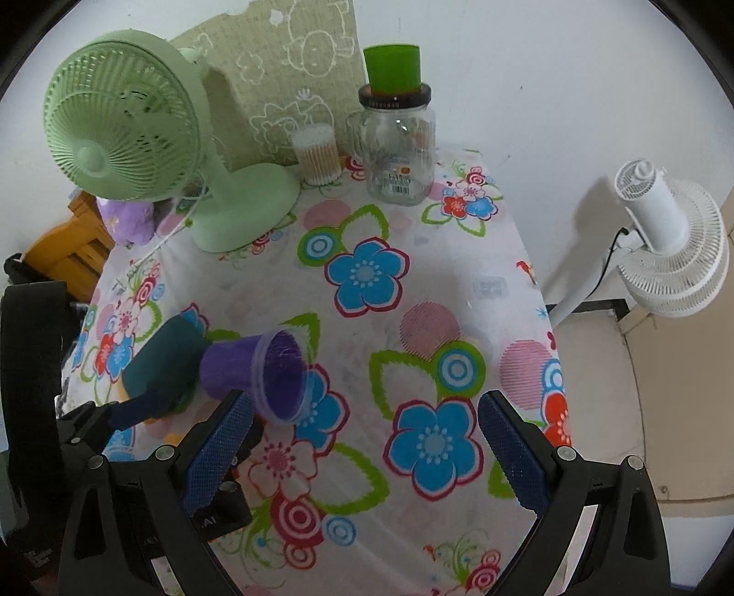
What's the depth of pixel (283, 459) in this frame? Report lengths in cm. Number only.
21.1
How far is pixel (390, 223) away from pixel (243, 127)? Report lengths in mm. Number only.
280
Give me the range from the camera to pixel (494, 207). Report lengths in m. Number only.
0.305
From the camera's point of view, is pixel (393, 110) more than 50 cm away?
no
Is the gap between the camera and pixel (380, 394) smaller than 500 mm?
yes
